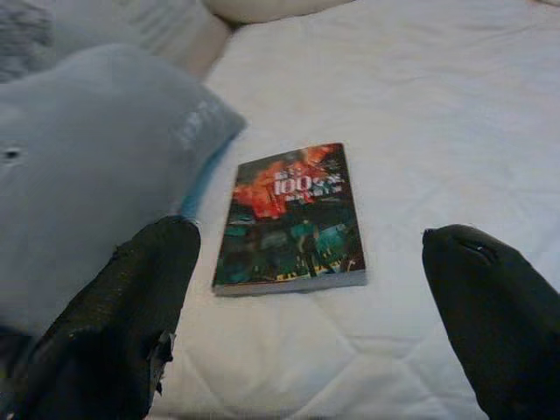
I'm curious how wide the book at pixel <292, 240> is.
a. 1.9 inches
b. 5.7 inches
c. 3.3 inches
b

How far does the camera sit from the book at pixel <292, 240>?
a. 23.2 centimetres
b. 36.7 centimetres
b

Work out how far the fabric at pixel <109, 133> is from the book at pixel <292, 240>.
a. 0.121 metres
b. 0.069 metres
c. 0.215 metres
c

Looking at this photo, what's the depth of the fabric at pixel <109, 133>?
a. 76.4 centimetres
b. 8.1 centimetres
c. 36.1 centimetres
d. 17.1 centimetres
c

